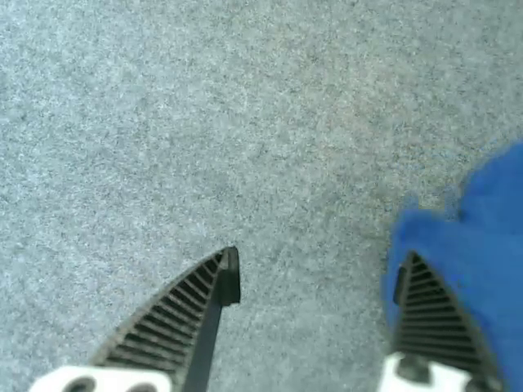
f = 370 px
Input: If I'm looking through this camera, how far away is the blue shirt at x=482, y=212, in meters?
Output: around 0.299m
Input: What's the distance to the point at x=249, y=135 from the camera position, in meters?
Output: around 0.317m
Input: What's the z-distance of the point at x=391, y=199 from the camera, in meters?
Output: around 0.311m
